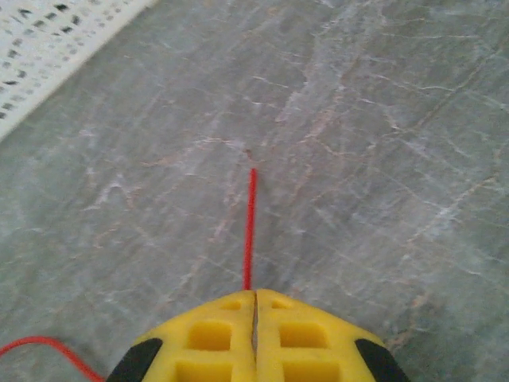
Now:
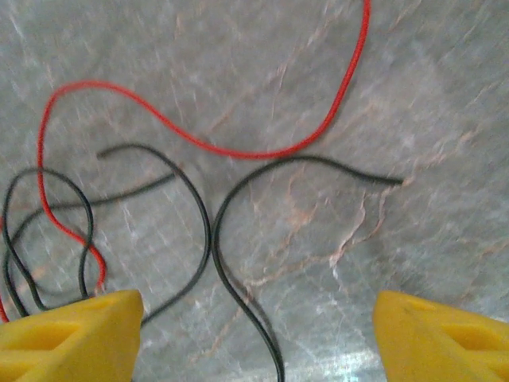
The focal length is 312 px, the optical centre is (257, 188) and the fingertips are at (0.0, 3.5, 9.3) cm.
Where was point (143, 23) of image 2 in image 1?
[64, 251]
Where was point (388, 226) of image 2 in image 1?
out of view
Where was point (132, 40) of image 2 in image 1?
[53, 271]
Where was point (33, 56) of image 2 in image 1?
out of view
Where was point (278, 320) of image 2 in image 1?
out of view
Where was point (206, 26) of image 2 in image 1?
[120, 241]
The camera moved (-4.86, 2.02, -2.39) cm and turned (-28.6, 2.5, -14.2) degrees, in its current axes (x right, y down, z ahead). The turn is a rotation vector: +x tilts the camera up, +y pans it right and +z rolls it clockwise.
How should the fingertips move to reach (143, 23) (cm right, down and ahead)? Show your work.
In image 1: (64, 251)
Lens distortion: small
With the camera's turn undone = (64, 251) rotated by (28.6, -2.5, 14.2) degrees = (41, 35)
Disparity in x = 41 - 143 = -102 px
Pixels from centre = 41 - 257 = -216 px
Depth = (focal length * move right - pixels from centre * move ahead) / disparity = (312 * (-4.86) - (-216) * (-2.39)) / (-102) = (-1516.32 - 516.24) / (-102) = -2032.56 / (-102) = 19.9 cm
Right of the camera ~ -7.4 cm
Down from the camera ~ -10.6 cm
Offset = (right, down, depth) - fingertips = (-7.4, -10.6, 19.9) - (0.0, 3.5, 9.3) = (-7.4, -14.1, 10.6) cm
Between the fingers? no
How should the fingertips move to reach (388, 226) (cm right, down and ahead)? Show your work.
In image 1: out of view, so can't triangulate
Depth by eye ~ 14.9 cm
Right of the camera = (x - centre x) * depth / focal length = (388 - 257) * 14.9 / 312 = 6.3 cm
Down from the camera = (y - centre y) * depth / focal length = (226 - 188) * 14.9 / 312 = 1.8 cm
Offset = (right, down, depth) - fingertips = (6.3, 1.8, 14.9) - (0.0, 3.5, 9.3) = (6.3, -1.7, 5.6) cm
Between the fingers? no
